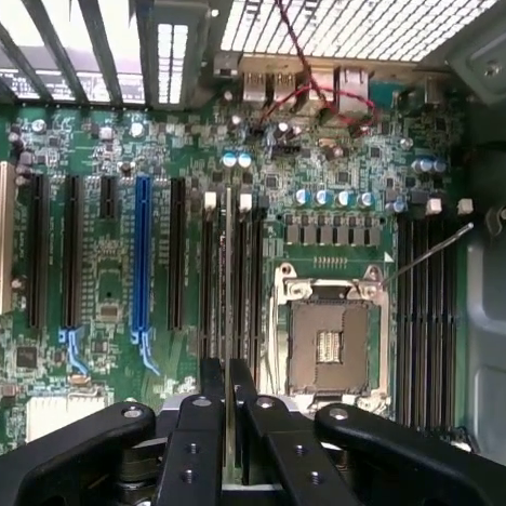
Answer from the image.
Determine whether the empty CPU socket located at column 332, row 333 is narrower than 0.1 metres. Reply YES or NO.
YES
